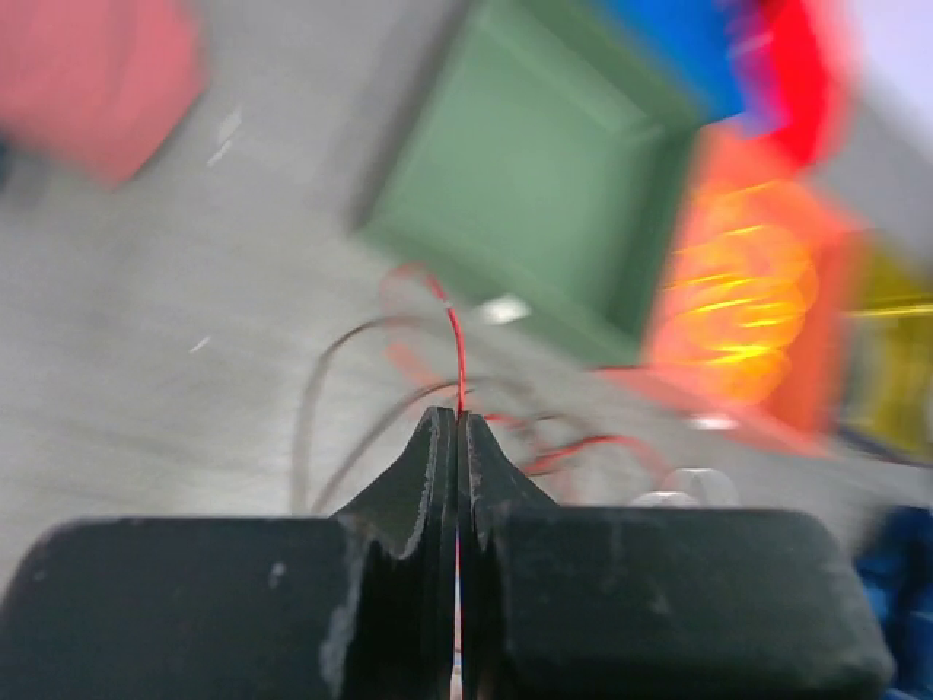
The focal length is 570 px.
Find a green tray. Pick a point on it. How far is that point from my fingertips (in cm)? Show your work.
Where the fingertips would meet: at (455, 423), depth ≈ 14.9 cm
Green tray: at (535, 181), depth ≈ 40.2 cm
Forward = object depth − fingertip depth = 40.2 − 14.9 = 25.3 cm
Right of the fingertips ≈ 5.1 cm
Down from the fingertips ≈ -13.9 cm
Total distance = √(forward² + right² + down²) = √(25.3² + 5.1² + (-13.9)²) = 29.3 cm
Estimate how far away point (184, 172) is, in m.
0.296
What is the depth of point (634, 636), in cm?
3.0
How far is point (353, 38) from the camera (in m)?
0.344
